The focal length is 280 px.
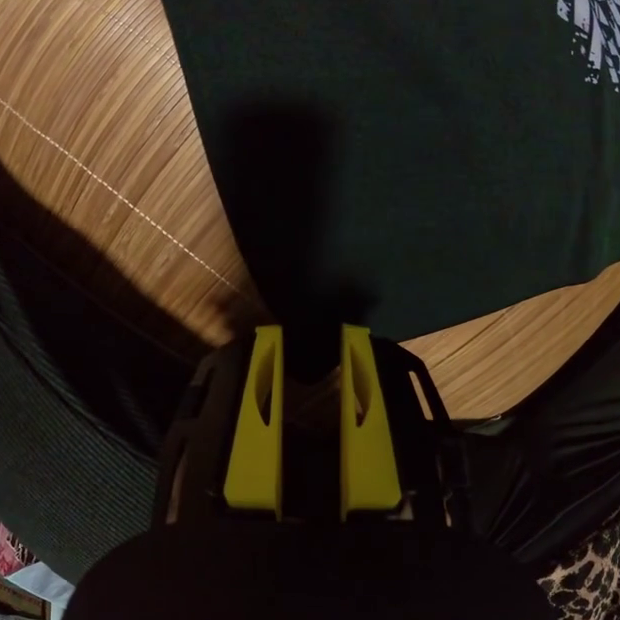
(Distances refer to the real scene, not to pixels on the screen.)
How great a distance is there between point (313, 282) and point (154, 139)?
0.448 ft

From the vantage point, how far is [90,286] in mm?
175

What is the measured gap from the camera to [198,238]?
0.571 ft

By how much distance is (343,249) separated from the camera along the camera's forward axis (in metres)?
0.18

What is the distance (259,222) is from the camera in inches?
6.71

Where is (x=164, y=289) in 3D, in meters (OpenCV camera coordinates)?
(-0.105, -0.016, 0.188)

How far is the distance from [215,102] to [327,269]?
0.12 meters

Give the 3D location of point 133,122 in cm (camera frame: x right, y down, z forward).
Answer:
(-10.2, -11.2, 12.6)

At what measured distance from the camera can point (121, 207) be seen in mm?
152

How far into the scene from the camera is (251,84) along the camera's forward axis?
125 mm

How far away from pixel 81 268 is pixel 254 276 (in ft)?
0.43

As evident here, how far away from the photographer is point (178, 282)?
18.8 centimetres

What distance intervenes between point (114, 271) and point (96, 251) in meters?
0.02

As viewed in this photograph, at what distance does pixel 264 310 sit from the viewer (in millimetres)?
208

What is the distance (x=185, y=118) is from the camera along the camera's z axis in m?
0.13

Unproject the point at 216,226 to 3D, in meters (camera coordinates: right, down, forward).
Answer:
(-0.059, -0.054, 0.172)
